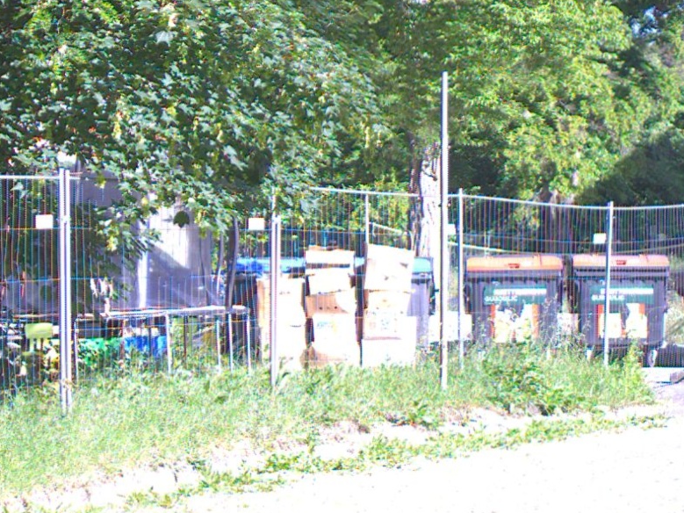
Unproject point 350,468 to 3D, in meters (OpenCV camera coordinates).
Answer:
(0.06, 1.40, 20.03)

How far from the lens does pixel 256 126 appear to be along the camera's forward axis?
21.0m

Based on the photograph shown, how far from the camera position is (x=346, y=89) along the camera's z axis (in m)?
21.2

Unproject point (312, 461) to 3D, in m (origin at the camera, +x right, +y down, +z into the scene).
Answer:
(-0.20, 1.38, 20.43)

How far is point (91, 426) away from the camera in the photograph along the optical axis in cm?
1936

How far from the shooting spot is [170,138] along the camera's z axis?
2103 cm

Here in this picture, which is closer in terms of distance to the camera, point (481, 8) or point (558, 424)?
point (558, 424)

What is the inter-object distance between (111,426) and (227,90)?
3.11 metres

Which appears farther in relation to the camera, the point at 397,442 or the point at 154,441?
the point at 397,442

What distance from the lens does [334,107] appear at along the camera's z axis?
70.4 ft

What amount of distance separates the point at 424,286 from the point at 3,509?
21740 mm

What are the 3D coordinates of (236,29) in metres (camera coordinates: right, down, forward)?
(-0.75, -1.62, 21.62)

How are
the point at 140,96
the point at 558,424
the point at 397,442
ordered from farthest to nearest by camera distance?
the point at 558,424
the point at 397,442
the point at 140,96

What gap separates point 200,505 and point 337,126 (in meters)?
4.83

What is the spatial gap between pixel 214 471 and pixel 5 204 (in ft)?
9.20

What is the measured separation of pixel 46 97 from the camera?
72.3 ft

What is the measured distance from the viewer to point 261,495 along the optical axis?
18.0m

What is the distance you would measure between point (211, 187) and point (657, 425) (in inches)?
200

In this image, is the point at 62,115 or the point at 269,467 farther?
the point at 62,115

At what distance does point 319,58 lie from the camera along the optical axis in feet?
70.5

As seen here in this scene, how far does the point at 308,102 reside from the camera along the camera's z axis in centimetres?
2511

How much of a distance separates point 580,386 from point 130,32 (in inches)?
269

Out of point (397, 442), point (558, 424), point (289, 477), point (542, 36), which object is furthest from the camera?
point (542, 36)
